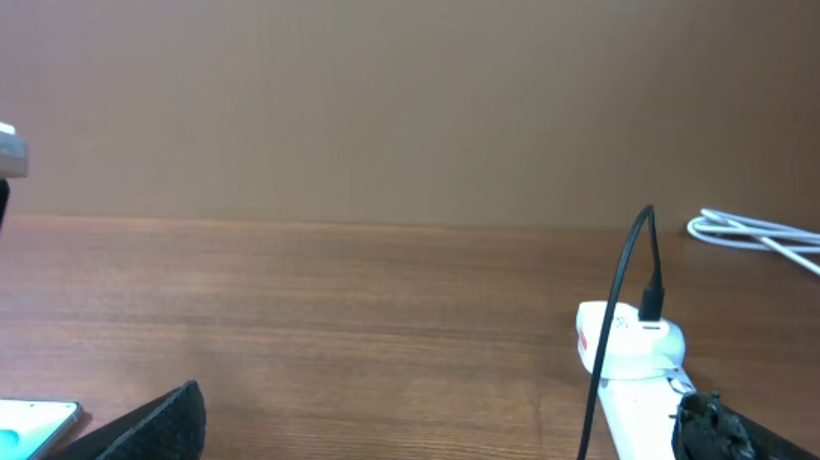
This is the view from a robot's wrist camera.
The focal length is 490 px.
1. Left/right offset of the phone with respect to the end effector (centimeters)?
Left by 27.8 cm.
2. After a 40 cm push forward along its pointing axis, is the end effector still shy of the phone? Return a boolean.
False
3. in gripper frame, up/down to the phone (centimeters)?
Down by 17.5 cm.
